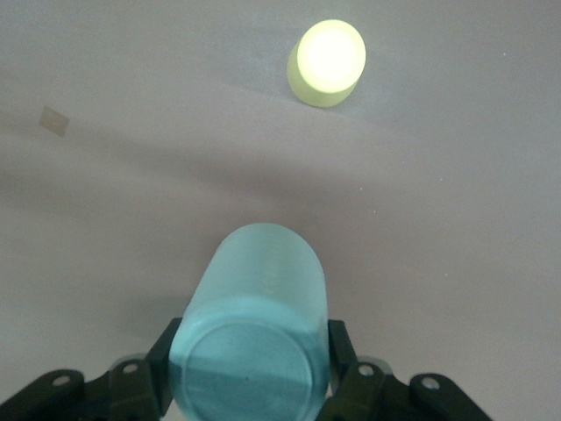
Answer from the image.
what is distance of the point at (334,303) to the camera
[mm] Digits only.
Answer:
429
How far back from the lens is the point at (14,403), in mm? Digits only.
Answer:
96
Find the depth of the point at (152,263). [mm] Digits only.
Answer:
421
